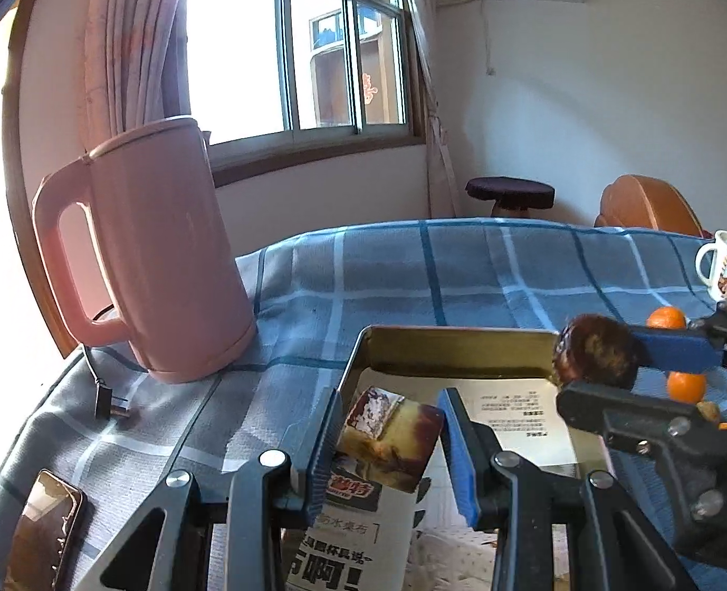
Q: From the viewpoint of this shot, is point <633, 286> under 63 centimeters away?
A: Yes.
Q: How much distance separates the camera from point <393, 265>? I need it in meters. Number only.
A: 0.363
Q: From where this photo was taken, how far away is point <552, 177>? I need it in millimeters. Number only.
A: 2075
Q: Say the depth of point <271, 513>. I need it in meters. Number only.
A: 0.059
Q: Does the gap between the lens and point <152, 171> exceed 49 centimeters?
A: No.
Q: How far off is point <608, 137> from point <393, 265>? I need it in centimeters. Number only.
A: 244.8
